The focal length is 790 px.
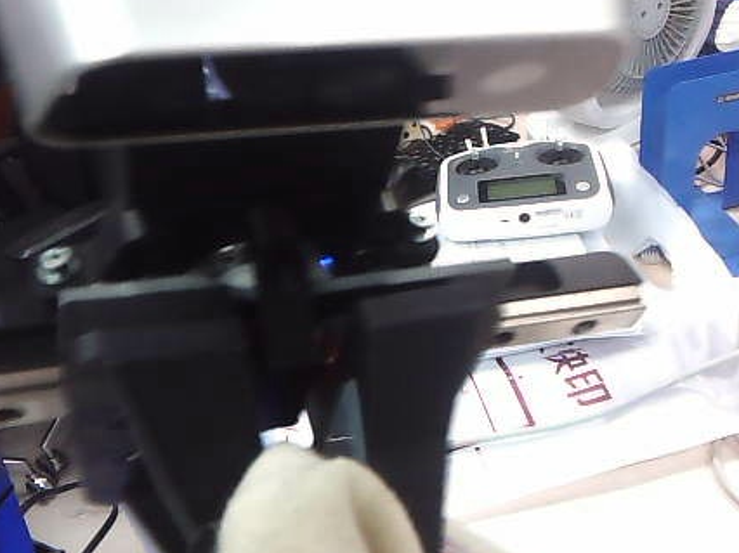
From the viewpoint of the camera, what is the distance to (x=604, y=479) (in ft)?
2.257

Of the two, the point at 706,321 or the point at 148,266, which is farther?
the point at 706,321

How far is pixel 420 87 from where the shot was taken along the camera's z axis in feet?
0.318

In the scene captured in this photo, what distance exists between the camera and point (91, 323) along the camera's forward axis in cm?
13.1

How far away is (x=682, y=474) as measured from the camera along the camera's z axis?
683mm

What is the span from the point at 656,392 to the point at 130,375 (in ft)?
2.140

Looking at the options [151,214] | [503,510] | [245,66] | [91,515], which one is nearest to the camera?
[245,66]

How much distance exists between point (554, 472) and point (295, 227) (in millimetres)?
583

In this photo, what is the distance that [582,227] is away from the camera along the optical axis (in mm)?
812

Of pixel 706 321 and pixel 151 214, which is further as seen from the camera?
pixel 706 321

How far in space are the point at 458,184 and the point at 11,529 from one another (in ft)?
1.838

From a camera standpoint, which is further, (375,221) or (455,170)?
(455,170)

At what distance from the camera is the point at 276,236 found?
0.473 feet

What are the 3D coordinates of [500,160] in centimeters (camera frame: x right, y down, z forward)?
(14.5, -13.0, 88.6)

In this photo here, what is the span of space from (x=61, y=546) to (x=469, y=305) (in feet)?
5.664

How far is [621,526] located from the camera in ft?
2.148

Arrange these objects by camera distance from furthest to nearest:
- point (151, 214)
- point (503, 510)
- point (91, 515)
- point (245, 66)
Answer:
1. point (91, 515)
2. point (503, 510)
3. point (151, 214)
4. point (245, 66)

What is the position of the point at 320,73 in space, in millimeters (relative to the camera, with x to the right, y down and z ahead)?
(-6, -23, 88)

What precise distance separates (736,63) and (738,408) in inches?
13.78

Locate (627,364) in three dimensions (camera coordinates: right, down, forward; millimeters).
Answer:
(230, 78, 736)

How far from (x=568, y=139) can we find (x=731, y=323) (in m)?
0.312

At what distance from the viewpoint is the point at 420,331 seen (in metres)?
0.144

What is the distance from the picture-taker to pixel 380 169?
0.155 m
